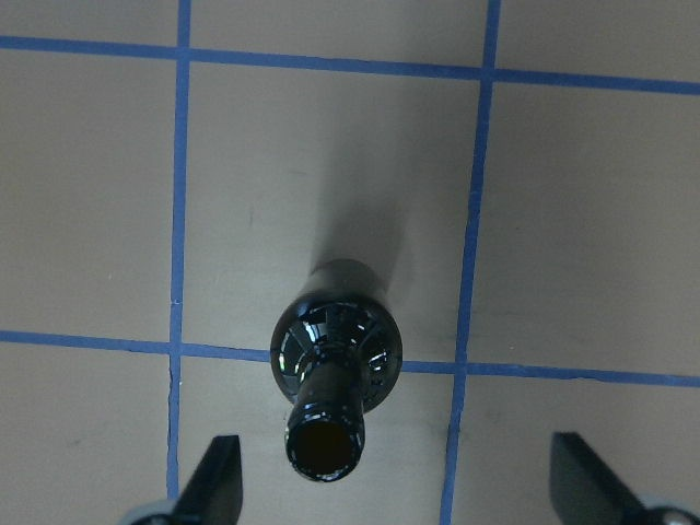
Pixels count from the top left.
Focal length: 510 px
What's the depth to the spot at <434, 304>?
42.0cm

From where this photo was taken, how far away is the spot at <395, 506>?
44.5cm

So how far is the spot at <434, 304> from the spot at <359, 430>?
25.3cm

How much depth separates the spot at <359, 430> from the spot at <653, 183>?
23.0cm

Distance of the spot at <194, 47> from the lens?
39.4cm

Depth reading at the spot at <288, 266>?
41.6cm

